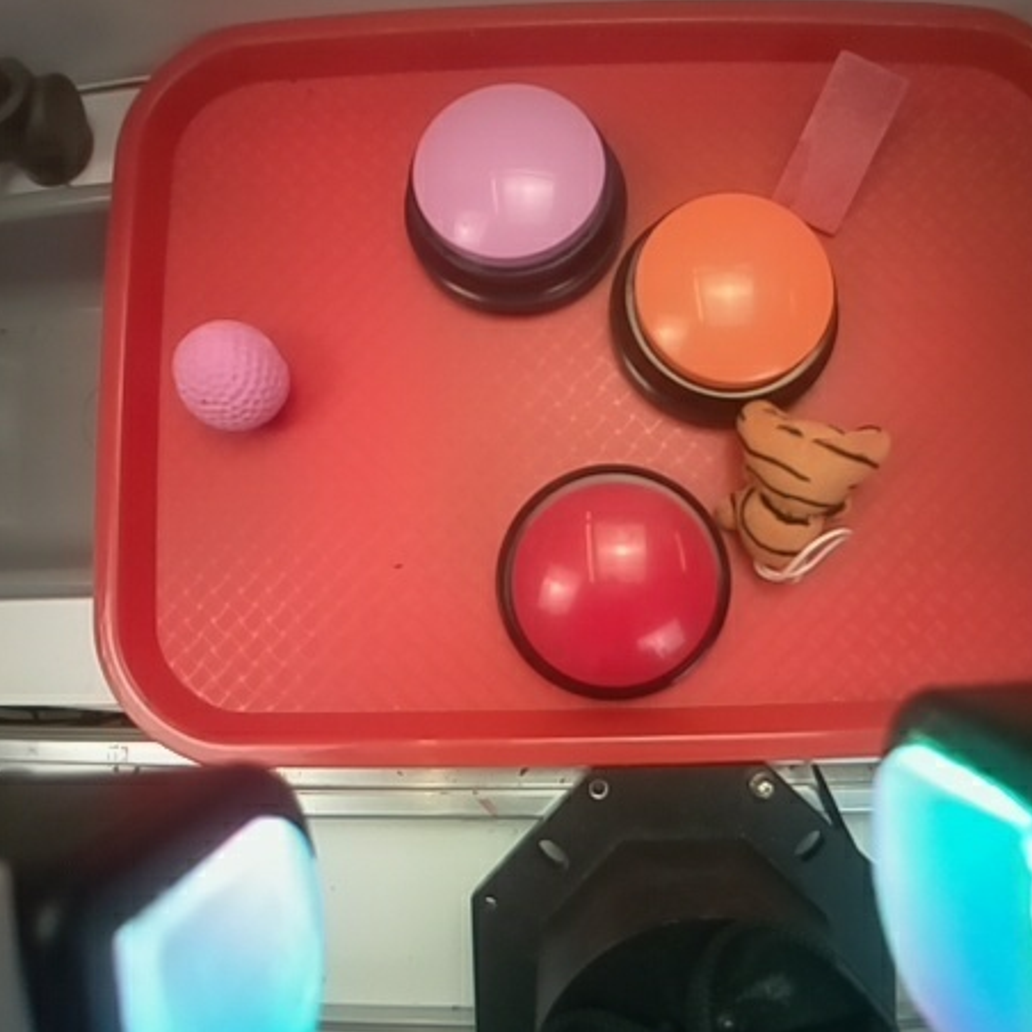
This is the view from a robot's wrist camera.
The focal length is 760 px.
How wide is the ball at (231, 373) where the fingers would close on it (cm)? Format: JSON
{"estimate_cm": 4.0}
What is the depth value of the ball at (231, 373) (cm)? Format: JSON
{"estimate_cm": 26.5}
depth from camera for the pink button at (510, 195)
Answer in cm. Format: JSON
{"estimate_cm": 26.8}
